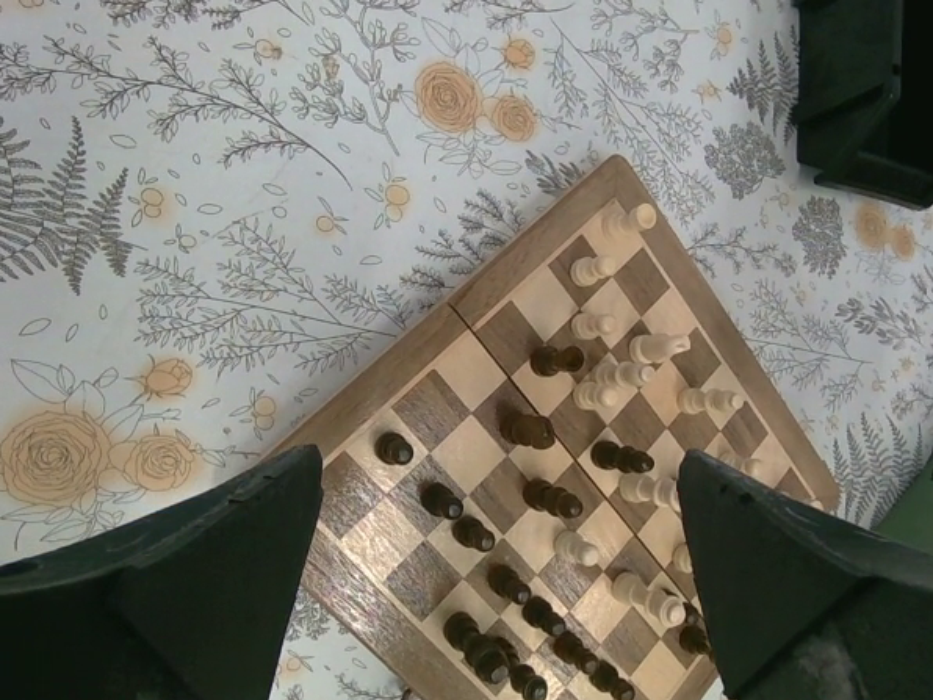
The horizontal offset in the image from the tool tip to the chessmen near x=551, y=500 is 26 mm to the right.
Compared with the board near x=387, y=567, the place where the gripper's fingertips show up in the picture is higher.
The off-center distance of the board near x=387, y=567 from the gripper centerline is 55 mm to the left.
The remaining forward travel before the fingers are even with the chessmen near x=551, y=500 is 71 mm.
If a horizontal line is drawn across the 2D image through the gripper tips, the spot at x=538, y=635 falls below it.
